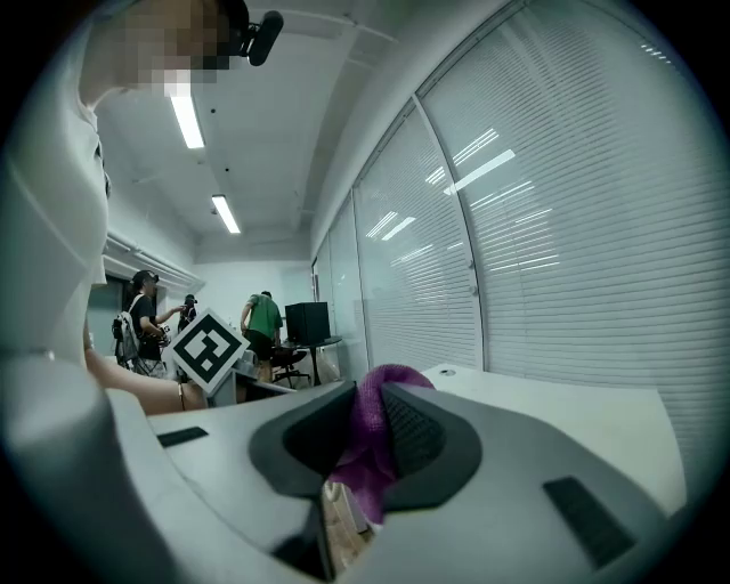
Camera-to-pixel [457, 195] range in meters? No need to be exact. Tell me briefly. Answer: 0.6 m from the camera.
Camera-to-pixel [389, 297] range in meters? No need to be exact. Tell me briefly. Answer: 1.2 m from the camera.
Camera-to-pixel [357, 165] range in meters? No need to be exact. Tell me briefly. Answer: 1.5 m from the camera.
Camera-to-pixel [419, 235] range in meters? No need to be exact. Tell me briefly. Answer: 0.9 m from the camera.
Camera-to-pixel [382, 246] range in meters? No need to be exact. Tell me briefly. Answer: 1.3 m from the camera.
Camera-to-pixel [351, 366] range in meters? No need to be exact. Tell me briefly. Answer: 2.0 m from the camera.
